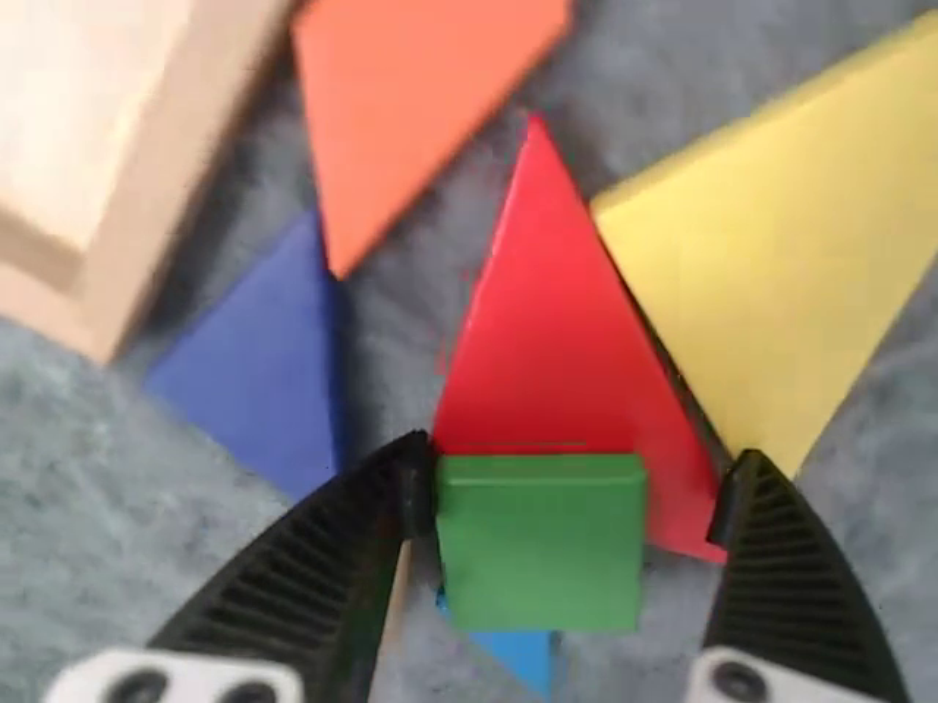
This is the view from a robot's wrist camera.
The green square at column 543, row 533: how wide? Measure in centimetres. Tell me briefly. For the green square at column 543, row 533, the width is 3.5 centimeters.
